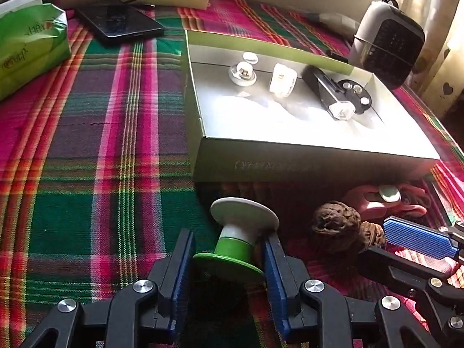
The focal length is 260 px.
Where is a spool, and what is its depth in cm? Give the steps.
Pixel: (244, 220)
Endpoints: (224, 279), (248, 200)
Apparent size = sqrt((248 - 224)**2 + (279 - 200)**2) = 83 px
Physical size ~ 3.7 cm
Distance = focal length * physical size / apparent size = 260 * 3.7 / 83 = 11.6 cm
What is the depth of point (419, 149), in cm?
22.0
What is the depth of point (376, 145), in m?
0.23
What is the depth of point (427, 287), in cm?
8.5
